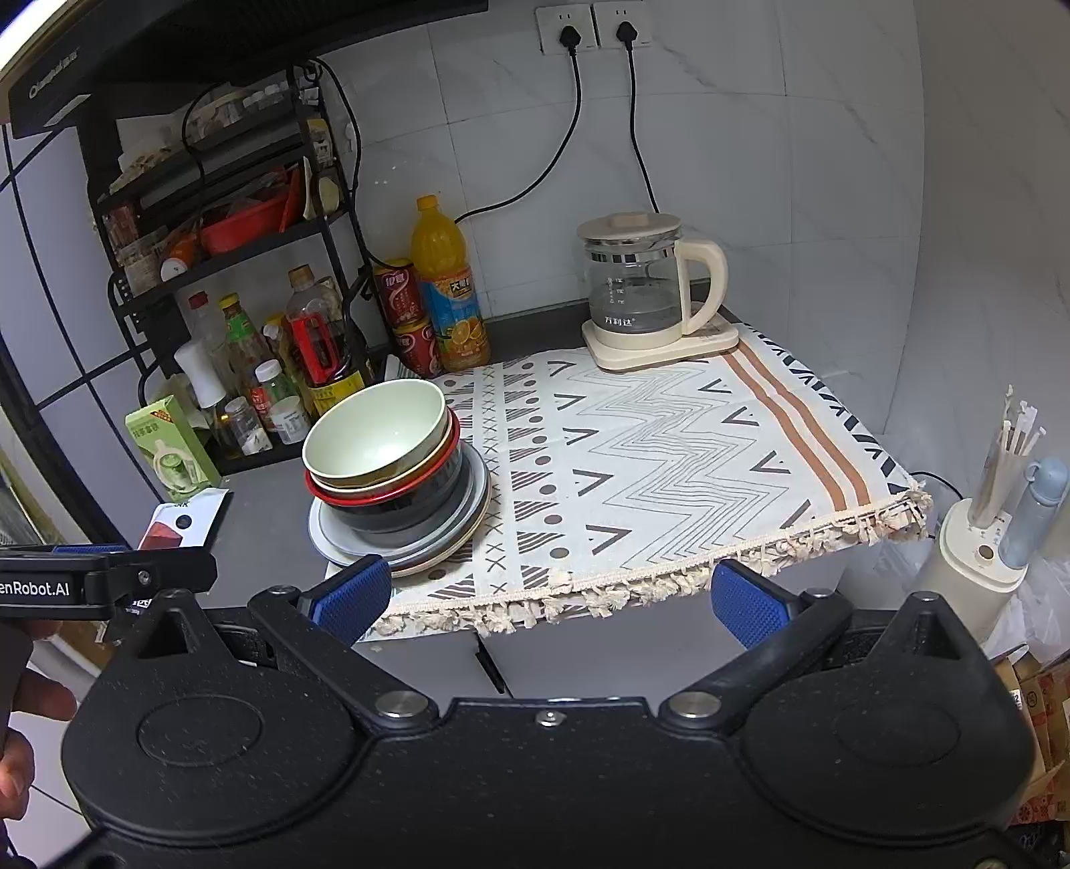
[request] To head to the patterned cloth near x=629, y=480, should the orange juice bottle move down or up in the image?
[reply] down
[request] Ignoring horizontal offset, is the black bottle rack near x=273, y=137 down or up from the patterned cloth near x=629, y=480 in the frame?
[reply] up
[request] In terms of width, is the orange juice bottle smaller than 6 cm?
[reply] No.
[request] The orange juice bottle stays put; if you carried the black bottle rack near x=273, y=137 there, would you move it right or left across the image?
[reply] right
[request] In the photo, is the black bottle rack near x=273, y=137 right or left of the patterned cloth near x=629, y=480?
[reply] left
